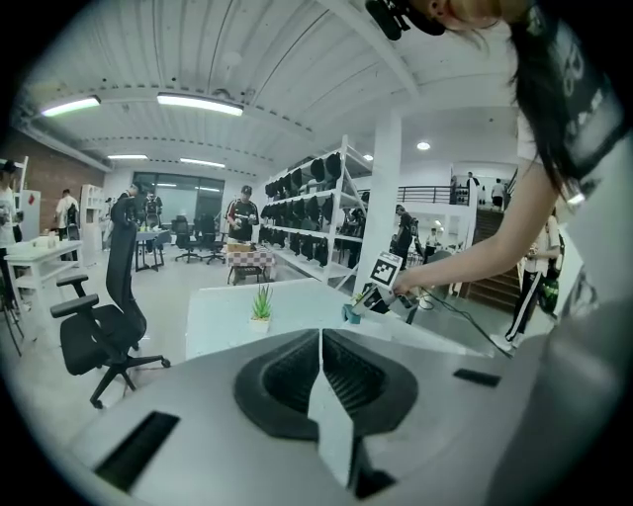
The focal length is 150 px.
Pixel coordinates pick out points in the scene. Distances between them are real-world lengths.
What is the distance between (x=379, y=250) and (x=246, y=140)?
3666mm

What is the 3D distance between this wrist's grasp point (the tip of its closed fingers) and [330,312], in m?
0.460

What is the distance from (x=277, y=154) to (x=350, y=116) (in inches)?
92.20

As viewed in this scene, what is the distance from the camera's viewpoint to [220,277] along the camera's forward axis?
2411 mm

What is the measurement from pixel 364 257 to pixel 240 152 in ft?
13.496

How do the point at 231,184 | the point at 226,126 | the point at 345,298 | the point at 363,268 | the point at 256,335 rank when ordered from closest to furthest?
the point at 256,335 → the point at 345,298 → the point at 363,268 → the point at 226,126 → the point at 231,184

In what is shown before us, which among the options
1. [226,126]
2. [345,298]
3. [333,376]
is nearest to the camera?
[333,376]

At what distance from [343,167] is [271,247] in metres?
1.806

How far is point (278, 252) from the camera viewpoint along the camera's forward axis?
231.6 cm

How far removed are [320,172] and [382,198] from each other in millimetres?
709

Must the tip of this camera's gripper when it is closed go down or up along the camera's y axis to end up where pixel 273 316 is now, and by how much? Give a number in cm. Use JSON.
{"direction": "down", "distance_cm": 15.3}

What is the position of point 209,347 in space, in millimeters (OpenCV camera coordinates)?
(-255, 221, 269)

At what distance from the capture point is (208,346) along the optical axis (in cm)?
27.1

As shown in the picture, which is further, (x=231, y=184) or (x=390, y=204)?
(x=231, y=184)

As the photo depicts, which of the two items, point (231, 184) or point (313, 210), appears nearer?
point (313, 210)

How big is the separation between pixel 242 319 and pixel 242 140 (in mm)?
3970

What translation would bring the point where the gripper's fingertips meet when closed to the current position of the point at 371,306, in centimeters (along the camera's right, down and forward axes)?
(13.7, 9.2, 27.0)

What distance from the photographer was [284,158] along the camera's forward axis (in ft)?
11.868

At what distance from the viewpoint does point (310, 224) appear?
80.79 inches

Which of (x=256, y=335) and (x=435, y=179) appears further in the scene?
(x=435, y=179)

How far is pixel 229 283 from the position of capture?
2.267 meters

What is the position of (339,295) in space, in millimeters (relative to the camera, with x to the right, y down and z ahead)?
(106, 204, 711)

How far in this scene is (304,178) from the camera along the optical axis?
1944 millimetres

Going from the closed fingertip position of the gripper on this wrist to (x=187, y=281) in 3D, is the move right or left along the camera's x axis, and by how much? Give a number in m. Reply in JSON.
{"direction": "left", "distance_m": 2.156}

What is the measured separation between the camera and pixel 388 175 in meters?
1.426

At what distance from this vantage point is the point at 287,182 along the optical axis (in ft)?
6.655

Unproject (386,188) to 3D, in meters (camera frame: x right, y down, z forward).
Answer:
(0.735, -0.705, 1.453)
